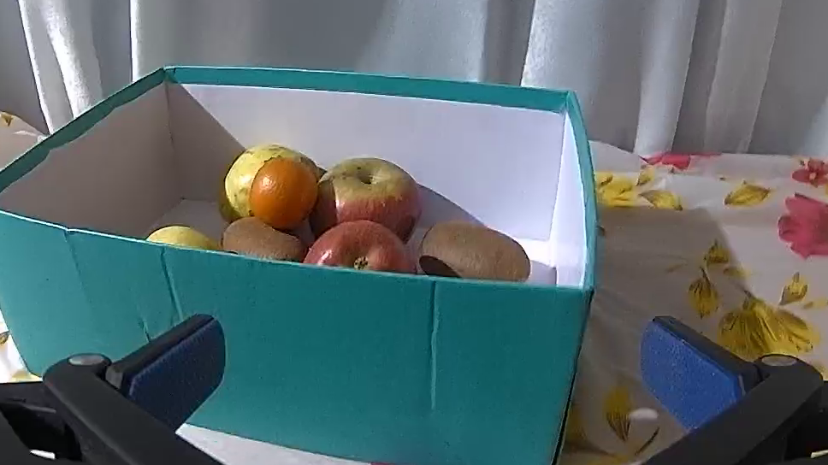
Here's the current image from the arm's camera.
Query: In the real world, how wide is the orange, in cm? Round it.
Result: 4 centimeters
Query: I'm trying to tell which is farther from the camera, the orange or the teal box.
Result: The orange
